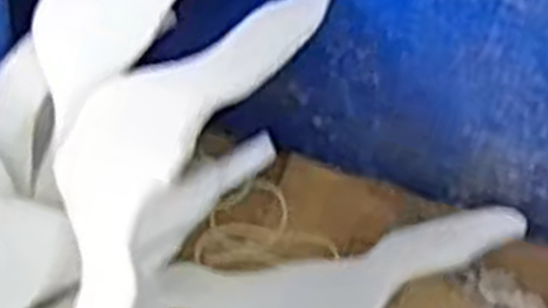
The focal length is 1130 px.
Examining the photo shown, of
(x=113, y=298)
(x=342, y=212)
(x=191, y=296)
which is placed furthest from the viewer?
(x=342, y=212)

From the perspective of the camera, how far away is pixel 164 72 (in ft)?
1.889

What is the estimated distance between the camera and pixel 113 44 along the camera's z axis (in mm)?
570

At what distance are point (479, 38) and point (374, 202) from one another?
0.136 meters

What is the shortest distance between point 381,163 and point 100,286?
0.216 metres

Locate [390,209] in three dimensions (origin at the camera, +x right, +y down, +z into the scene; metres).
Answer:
(0.070, 0.034, 0.690)

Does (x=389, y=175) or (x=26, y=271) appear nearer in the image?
(x=26, y=271)

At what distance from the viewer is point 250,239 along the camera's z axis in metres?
0.647

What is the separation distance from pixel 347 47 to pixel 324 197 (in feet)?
0.318

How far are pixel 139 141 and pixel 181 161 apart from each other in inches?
0.90

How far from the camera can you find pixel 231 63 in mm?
575

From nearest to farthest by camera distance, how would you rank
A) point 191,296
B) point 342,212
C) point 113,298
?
point 113,298 < point 191,296 < point 342,212

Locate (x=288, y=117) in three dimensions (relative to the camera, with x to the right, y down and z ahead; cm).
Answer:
(0.8, -2.1, 67.7)

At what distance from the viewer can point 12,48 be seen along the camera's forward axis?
1.871 ft

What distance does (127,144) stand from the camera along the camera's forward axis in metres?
0.554

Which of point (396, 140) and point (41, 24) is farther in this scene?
point (396, 140)

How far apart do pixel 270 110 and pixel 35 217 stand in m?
0.182

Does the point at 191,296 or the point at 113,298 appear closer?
the point at 113,298

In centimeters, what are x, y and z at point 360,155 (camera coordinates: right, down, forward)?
(5.1, 0.1, 68.3)

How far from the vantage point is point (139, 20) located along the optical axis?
569 millimetres

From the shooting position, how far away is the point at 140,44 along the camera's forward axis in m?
0.574

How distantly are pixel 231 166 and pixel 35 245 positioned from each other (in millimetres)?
125

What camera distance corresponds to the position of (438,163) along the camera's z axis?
0.666 metres
